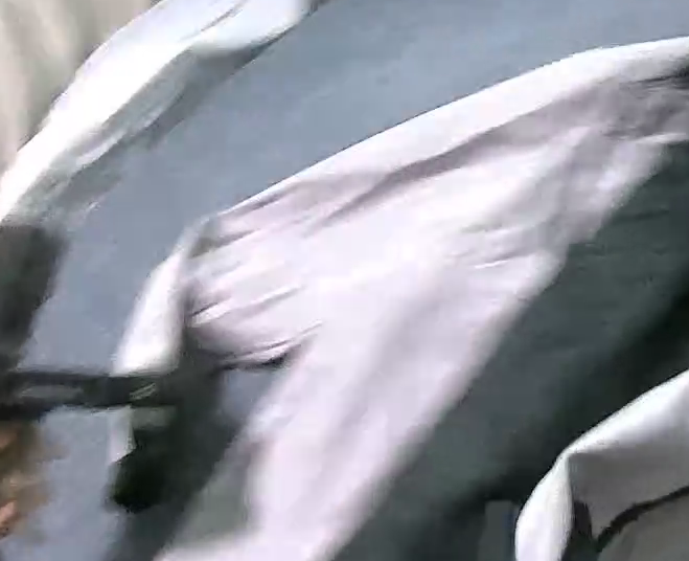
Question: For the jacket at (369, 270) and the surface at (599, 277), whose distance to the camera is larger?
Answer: The jacket at (369, 270) lies farther out.

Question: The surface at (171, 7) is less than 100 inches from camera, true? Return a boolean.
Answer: true

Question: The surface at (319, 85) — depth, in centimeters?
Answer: I'd estimate 91.3 centimeters.

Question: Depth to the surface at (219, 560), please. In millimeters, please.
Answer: Estimated at 355 millimeters.

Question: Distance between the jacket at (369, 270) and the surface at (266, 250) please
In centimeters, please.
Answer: Straight line: 11.2 centimeters.

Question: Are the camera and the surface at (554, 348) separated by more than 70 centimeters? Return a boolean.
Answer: false

